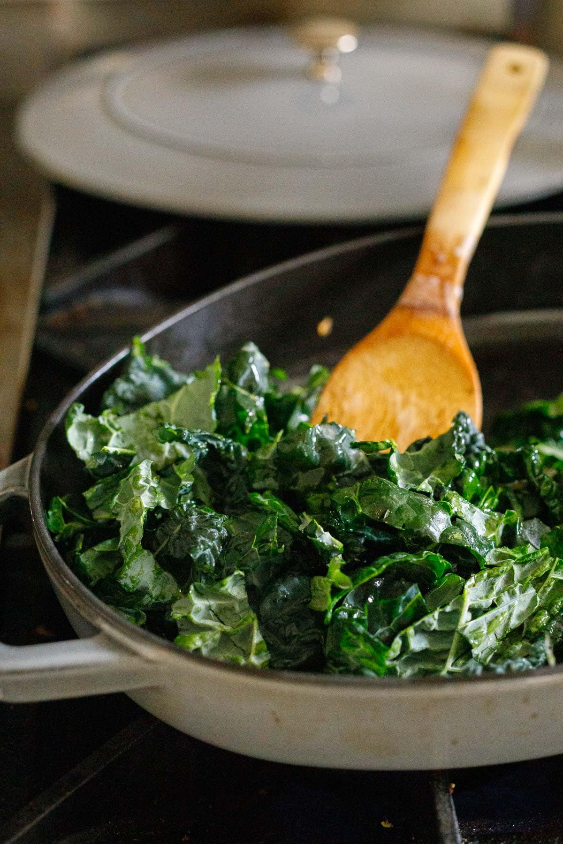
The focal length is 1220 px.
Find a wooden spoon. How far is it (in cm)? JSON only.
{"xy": [428, 307], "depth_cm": 64.2}
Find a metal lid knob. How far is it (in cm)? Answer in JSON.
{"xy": [326, 44], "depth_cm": 88.7}
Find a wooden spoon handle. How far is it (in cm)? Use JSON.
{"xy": [476, 173], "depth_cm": 68.4}
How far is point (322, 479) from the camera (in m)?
0.520
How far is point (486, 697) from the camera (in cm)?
42.9
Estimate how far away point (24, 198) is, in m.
0.996
